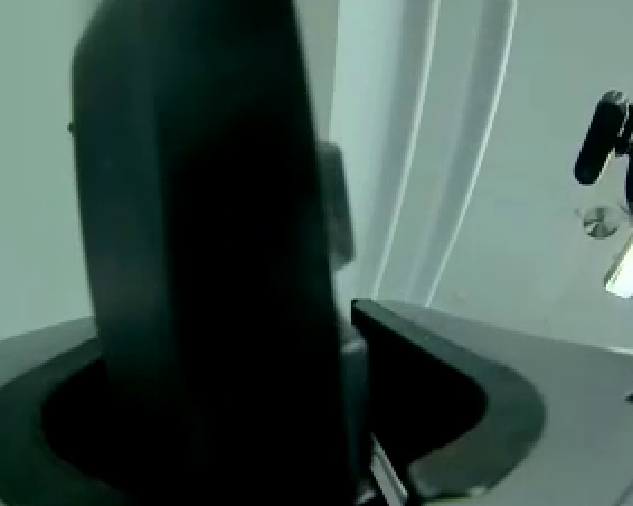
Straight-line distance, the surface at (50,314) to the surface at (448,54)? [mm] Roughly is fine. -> 1193
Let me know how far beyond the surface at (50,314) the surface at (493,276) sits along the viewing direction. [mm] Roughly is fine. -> 1448
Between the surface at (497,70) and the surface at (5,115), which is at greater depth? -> surface at (497,70)
